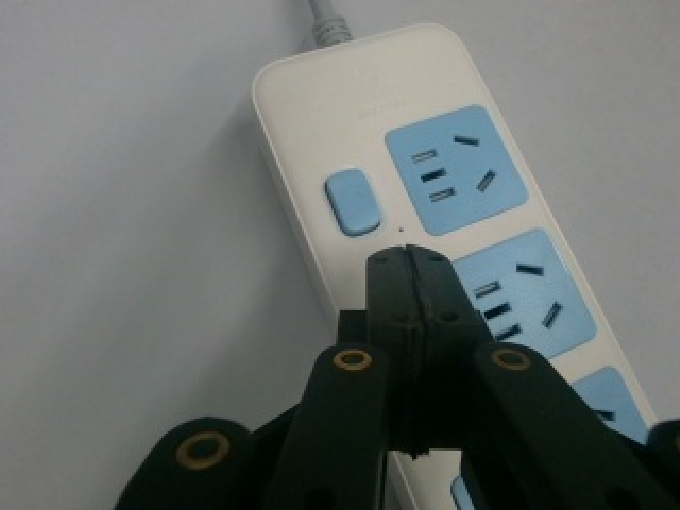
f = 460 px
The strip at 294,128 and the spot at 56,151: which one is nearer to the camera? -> the strip at 294,128
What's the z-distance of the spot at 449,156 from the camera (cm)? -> 13.5 cm
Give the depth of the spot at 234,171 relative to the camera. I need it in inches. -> 6.3 in
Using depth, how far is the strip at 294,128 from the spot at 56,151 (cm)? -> 8.4 cm
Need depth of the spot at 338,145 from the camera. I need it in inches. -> 5.3 in
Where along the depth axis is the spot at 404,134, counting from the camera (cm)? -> 13.6 cm
